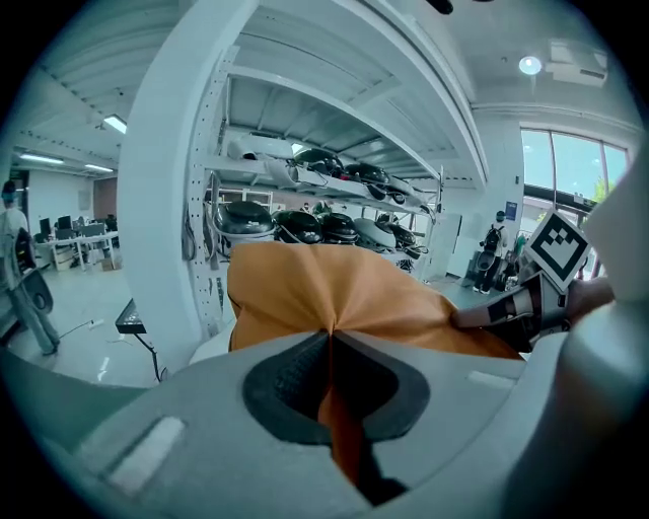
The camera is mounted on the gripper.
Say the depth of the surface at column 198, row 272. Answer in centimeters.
49.4
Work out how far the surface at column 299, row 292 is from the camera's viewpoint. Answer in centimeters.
12.2
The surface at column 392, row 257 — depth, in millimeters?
1150
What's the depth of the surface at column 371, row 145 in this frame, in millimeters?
978
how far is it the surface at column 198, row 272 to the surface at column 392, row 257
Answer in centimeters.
121.4
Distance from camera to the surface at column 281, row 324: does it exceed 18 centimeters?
Nope.
